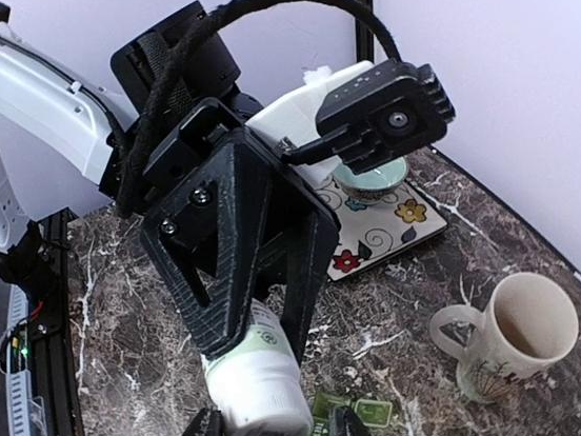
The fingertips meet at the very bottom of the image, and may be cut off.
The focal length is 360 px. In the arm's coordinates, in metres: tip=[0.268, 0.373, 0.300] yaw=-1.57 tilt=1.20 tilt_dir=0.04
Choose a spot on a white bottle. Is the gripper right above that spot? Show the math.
White bottle: at (253, 381)
Going straight down, the gripper lands at: (275, 423)
Offset right in the picture: about -0.006 m
Offset up in the picture: about 0.010 m
Picture right, in the arm's axes = (cos(yaw), sin(yaw)) = (cos(-1.57), sin(-1.57)) = (0.001, -1.000)
Picture up, in the arm's axes = (-sin(yaw), cos(yaw)) = (1.000, 0.001)
Move = offset right * picture right + offset up * picture up = -0.006 * (0.001, -1.000) + 0.010 * (1.000, 0.001) = (0.010, 0.006) m
Goal = tip + move = (0.268, 0.373) + (0.010, 0.006) = (0.278, 0.379) m
Distance to move = sqrt(0.010^2 + 0.006^2) = 0.012 m
Lined up (within 0.02 m)? 0.012 < 0.02, so yes
